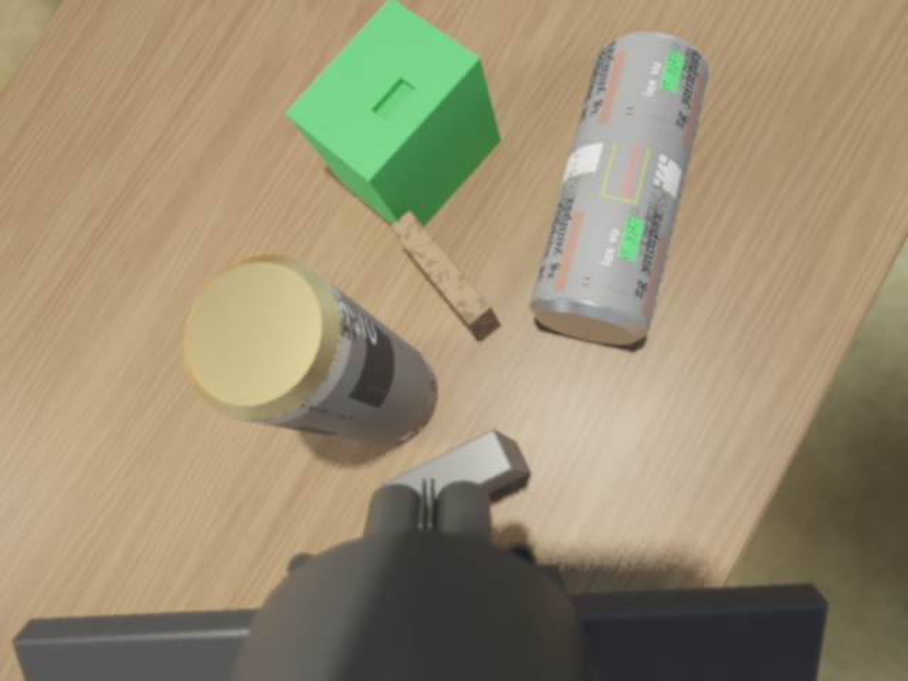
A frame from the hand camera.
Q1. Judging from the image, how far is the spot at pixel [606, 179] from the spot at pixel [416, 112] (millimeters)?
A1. 87

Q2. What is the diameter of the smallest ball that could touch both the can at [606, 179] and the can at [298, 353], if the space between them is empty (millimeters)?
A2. 56

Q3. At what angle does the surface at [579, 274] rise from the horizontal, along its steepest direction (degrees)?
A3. 13

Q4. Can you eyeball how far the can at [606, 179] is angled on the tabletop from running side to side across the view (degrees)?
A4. 74

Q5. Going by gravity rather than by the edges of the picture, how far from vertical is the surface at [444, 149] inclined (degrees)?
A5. 0

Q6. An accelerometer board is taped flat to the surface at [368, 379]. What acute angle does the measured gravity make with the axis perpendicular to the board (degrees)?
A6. 90

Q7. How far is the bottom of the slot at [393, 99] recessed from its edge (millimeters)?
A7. 4

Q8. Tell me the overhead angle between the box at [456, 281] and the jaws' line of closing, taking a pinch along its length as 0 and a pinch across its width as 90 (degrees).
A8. 55

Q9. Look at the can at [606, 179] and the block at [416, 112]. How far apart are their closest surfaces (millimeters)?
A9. 42

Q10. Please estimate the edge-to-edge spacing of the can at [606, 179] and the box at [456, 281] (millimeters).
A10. 16

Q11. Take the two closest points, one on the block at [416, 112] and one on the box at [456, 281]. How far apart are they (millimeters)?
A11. 5

